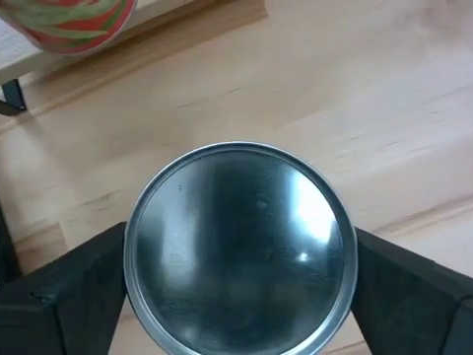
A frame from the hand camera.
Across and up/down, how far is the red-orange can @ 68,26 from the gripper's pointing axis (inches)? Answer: Left: 2.7 inches, up: 2.8 inches.
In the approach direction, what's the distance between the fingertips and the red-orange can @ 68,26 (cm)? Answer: 5.3 centimeters.
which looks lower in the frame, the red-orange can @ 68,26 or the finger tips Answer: The finger tips.
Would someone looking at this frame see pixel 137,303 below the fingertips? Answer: Yes.
